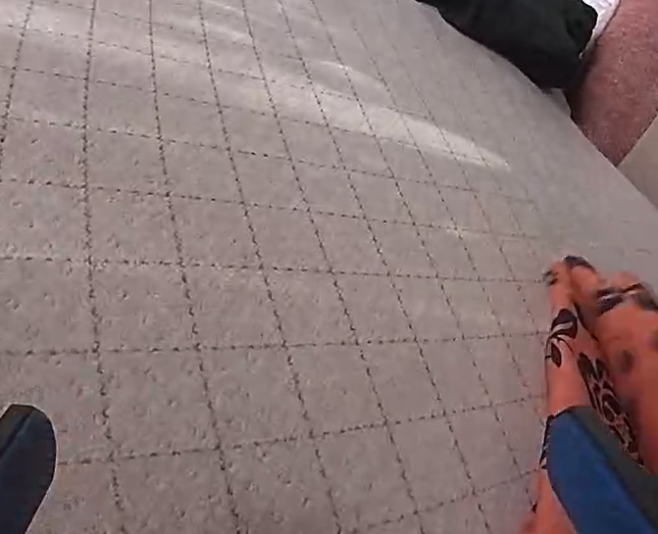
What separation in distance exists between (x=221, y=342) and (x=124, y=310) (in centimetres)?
3.5

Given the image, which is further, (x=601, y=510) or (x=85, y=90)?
(x=85, y=90)

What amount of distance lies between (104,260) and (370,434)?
0.369 ft

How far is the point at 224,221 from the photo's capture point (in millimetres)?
242

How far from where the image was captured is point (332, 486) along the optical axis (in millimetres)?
190

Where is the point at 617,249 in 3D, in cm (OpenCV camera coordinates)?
(24.4, -1.3, 46.9)

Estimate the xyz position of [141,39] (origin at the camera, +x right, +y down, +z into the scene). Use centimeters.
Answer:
(-10.0, -12.2, 29.7)

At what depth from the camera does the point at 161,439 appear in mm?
170

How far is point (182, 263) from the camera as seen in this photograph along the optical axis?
0.216 m

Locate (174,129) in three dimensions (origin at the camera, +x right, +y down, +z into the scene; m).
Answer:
(-0.070, -0.062, 0.263)

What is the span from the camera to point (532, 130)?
1.735 feet

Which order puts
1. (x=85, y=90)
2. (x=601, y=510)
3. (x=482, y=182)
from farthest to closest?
(x=482, y=182)
(x=85, y=90)
(x=601, y=510)

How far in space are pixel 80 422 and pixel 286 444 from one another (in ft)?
0.219

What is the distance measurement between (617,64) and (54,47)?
0.640 metres

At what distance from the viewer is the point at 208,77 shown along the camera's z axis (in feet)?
1.006

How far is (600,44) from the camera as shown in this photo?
66.5 cm

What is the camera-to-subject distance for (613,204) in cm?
54.2

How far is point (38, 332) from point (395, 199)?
0.207 meters

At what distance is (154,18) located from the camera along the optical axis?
1.049 ft

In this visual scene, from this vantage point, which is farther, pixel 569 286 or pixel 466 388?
pixel 569 286

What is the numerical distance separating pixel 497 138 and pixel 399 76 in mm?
95

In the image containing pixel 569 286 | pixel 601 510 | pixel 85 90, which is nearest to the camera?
pixel 601 510

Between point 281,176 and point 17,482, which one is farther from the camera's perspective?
point 281,176
